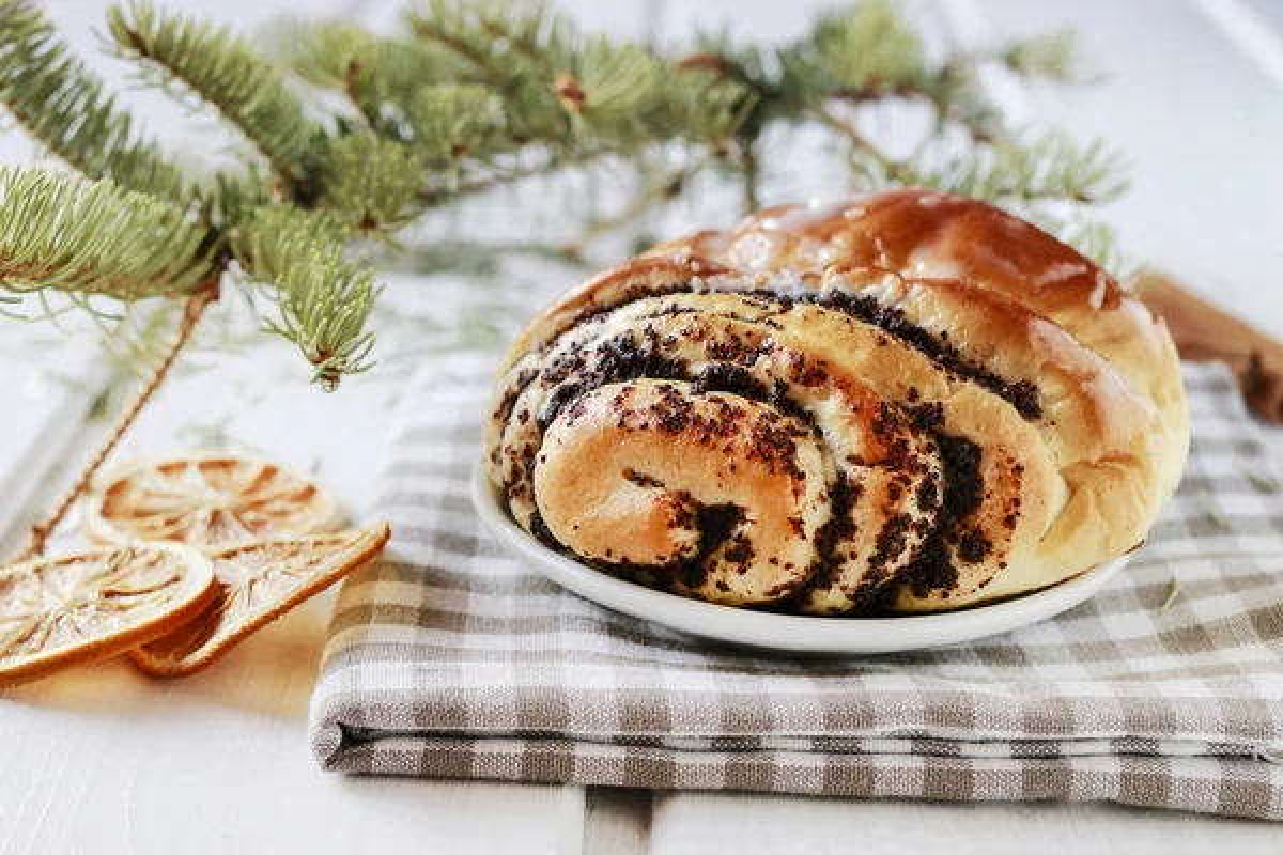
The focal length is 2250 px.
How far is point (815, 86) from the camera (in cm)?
65.5
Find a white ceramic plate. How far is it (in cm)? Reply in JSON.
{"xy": [781, 627], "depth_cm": 44.9}
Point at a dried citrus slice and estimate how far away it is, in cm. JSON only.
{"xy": [206, 501], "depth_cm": 51.9}
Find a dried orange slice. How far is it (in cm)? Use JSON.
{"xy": [257, 593], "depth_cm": 47.1}
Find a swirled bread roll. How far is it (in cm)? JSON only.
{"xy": [845, 409], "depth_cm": 45.1}
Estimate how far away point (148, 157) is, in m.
0.530
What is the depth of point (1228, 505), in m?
0.548
